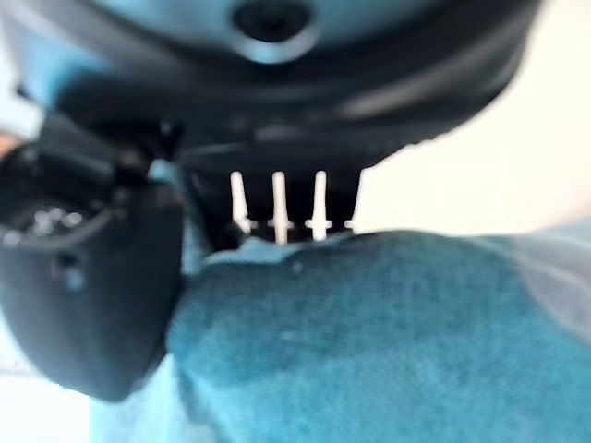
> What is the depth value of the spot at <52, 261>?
5 centimetres
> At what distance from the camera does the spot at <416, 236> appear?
8 centimetres
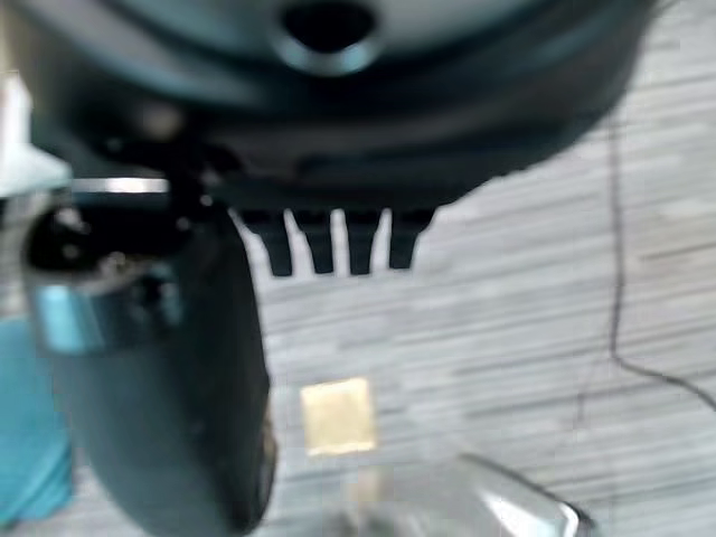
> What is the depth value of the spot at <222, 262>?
8 centimetres
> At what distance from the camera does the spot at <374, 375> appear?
66 centimetres
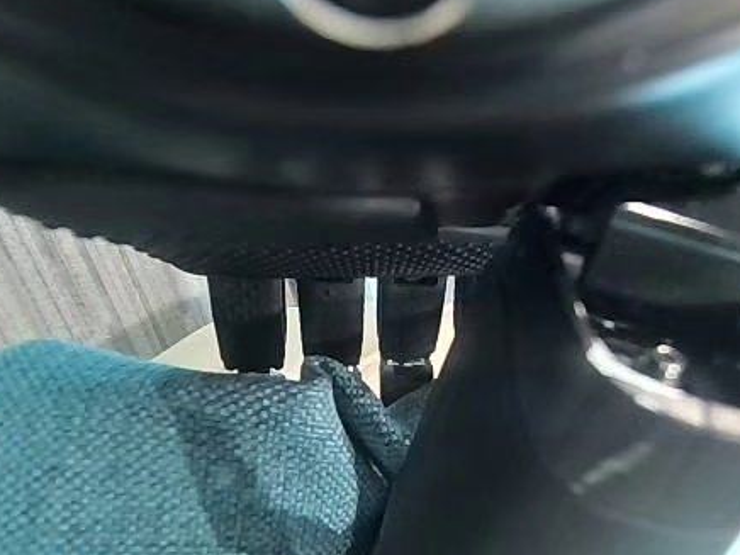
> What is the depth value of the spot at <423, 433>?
8 centimetres
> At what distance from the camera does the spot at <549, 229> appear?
7 centimetres
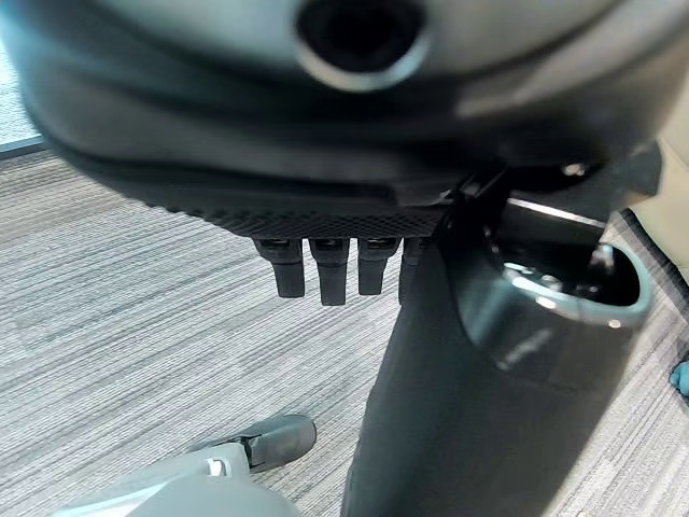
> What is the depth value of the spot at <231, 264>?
61 centimetres
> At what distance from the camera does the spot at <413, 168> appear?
6 centimetres
